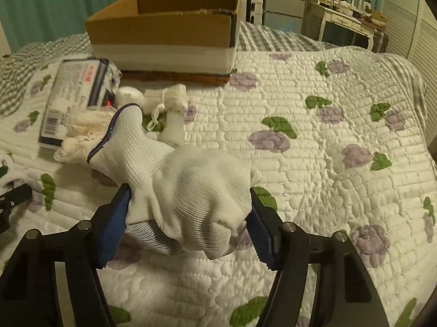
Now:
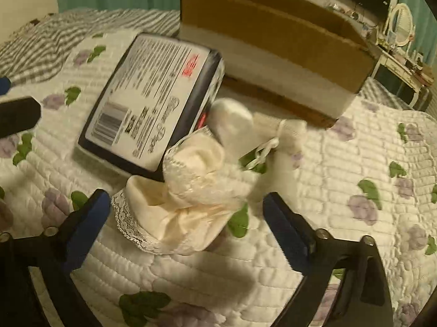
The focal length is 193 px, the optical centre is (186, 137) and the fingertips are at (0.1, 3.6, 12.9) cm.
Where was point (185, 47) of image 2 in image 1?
[86, 63]
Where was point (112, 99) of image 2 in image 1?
[51, 108]
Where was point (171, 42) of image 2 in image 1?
[78, 62]
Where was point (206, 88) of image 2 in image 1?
[101, 84]
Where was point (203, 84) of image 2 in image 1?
[99, 82]
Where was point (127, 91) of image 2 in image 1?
[58, 100]
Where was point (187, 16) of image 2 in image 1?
[93, 38]
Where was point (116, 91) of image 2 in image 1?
[53, 102]
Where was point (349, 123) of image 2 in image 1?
[252, 75]
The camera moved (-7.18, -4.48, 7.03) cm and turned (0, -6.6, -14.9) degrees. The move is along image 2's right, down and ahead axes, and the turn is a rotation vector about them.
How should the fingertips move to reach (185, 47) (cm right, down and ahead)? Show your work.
Same point in image 1: (86, 63)
Lens distortion: too large to triangulate
Depth by eye: about 14.3 cm
Right of the camera: about -0.1 cm
Down from the camera: about -7.2 cm
From the fingertips = (right, down, depth) - fingertips = (-0.1, -7.2, 14.3) - (0.1, 3.6, 12.9) = (-0.2, -10.8, 1.4) cm
Is that point where the fingertips would close? no
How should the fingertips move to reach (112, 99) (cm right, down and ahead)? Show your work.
Same point in image 1: (51, 108)
Lens distortion: too large to triangulate
Depth by eye: about 14.2 cm
Right of the camera: about -5.9 cm
Down from the camera: about -2.9 cm
From the fingertips = (right, down, depth) - fingertips = (-5.9, -2.9, 14.2) - (0.1, 3.6, 12.9) = (-6.0, -6.5, 1.3) cm
Is that point where the fingertips would close? no
